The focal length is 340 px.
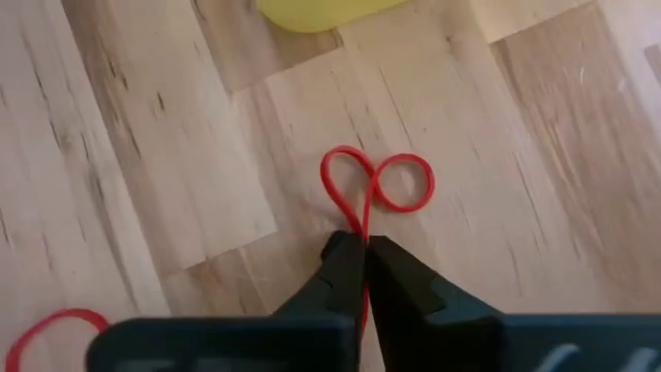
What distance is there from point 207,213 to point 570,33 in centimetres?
9.8

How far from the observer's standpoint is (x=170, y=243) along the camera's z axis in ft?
0.269

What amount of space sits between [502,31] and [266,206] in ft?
0.232

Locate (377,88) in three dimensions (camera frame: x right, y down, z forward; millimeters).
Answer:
(10, -24, 81)

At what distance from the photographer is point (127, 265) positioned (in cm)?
8.2

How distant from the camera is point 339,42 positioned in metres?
0.081

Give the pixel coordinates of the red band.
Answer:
(360, 229)

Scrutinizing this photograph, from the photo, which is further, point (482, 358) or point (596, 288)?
point (596, 288)

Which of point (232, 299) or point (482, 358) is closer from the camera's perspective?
point (482, 358)

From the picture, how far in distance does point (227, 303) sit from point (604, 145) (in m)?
0.099

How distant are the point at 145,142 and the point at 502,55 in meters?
0.089

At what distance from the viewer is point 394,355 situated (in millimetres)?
75

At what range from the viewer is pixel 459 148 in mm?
81

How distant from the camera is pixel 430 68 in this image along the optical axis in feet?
0.264

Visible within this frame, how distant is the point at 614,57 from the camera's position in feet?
0.262

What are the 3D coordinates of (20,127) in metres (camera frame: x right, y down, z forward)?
(-0.079, -0.015, 0.082)

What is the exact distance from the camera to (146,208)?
8.2 centimetres
